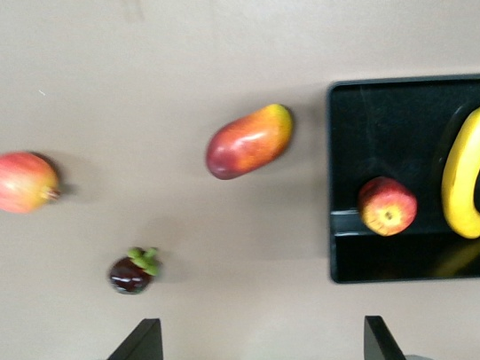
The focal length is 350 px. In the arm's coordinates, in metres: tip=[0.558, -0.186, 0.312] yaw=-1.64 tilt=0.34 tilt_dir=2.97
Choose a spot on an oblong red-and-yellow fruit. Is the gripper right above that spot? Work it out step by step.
Oblong red-and-yellow fruit: pixel (249, 141)
Where the gripper would land: (285, 150)
Error right in the image ≈ -0.040 m
Error up in the image ≈ 0.017 m
Image right, in the arm's axes = (cos(yaw), sin(yaw)) = (cos(-1.64), sin(-1.64)) = (-0.069, -0.998)
Image up, in the arm's axes = (-sin(yaw), cos(yaw)) = (0.998, -0.069)
Move = error right * image right + error up * image up = -0.040 * (-0.069, -0.998) + 0.017 * (0.998, -0.069) = (0.020, 0.039) m
New position = tip + move = (0.558, -0.186) + (0.020, 0.039) = (0.578, -0.147) m
Distance to move = sqrt(0.020^2 + 0.039^2) = 0.044 m
Lined up (within 0.02 m)? 0.044 >= 0.02, so no
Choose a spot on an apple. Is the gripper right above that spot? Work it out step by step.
Apple: pixel (387, 207)
Where the gripper would land: (285, 150)
Error right in the image ≈ 0.125 m
Error up in the image ≈ -0.067 m
Image right, in the arm's axes = (cos(yaw), sin(yaw)) = (cos(-1.64), sin(-1.64)) = (-0.069, -0.998)
Image up, in the arm's axes = (-sin(yaw), cos(yaw)) = (0.998, -0.069)
Move = error right * image right + error up * image up = 0.125 * (-0.069, -0.998) + (-0.067) * (0.998, -0.069) = (-0.075, -0.120) m
New position = tip + move = (0.558, -0.186) + (-0.075, -0.120) = (0.483, -0.306) m
Distance to move = sqrt((-0.075)^2 + (-0.120)^2) = 0.142 m
Lined up (within 0.02 m)? 0.142 >= 0.02, so no
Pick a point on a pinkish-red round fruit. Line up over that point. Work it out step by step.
Pinkish-red round fruit: pixel (27, 183)
Where the gripper would land: (285, 150)
Error right in the image ≈ -0.322 m
Error up in the image ≈ -0.031 m
Image right, in the arm's axes = (cos(yaw), sin(yaw)) = (cos(-1.64), sin(-1.64)) = (-0.069, -0.998)
Image up, in the arm's axes = (-sin(yaw), cos(yaw)) = (0.998, -0.069)
Move = error right * image right + error up * image up = -0.322 * (-0.069, -0.998) + (-0.031) * (0.998, -0.069) = (-0.009, 0.323) m
New position = tip + move = (0.558, -0.186) + (-0.009, 0.323) = (0.549, 0.137) m
Distance to move = sqrt((-0.009)^2 + 0.323^2) = 0.323 m
Lined up already (within 0.02 m)? 0.323 >= 0.02, so no
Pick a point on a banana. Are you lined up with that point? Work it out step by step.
Banana: pixel (467, 169)
Where the gripper would land: (285, 150)
Error right in the image ≈ 0.230 m
Error up in the image ≈ -0.029 m
Image right, in the arm's axes = (cos(yaw), sin(yaw)) = (cos(-1.64), sin(-1.64)) = (-0.069, -0.998)
Image up, in the arm's axes = (-sin(yaw), cos(yaw)) = (0.998, -0.069)
Move = error right * image right + error up * image up = 0.230 * (-0.069, -0.998) + (-0.029) * (0.998, -0.069) = (-0.045, -0.228) m
New position = tip + move = (0.558, -0.186) + (-0.045, -0.228) = (0.513, -0.414) m
Distance to move = sqrt((-0.045)^2 + (-0.228)^2) = 0.232 m
Lined up (within 0.02 m)? 0.232 >= 0.02, so no
